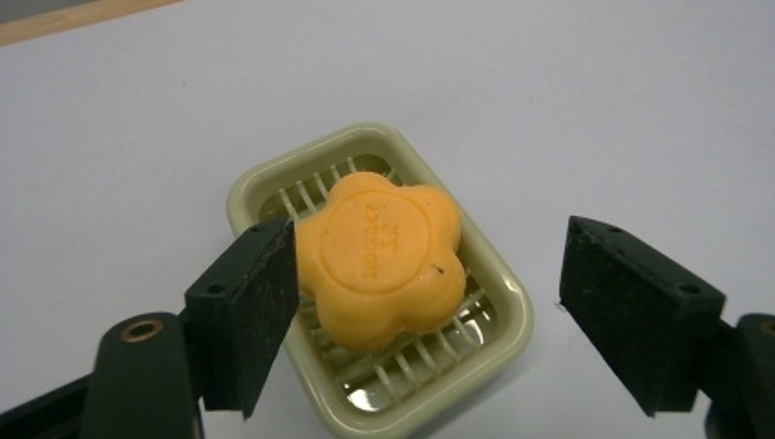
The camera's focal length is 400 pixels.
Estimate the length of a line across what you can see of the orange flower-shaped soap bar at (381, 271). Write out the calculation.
Actual size ~ 5.9 cm
Endpoints: (373, 175), (387, 342)
Size in pixels = sqrt((387 - 373)**2 + (342 - 175)**2) = 168 px
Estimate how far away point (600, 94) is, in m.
0.240
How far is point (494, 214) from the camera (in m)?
0.199
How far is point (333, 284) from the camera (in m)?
0.126
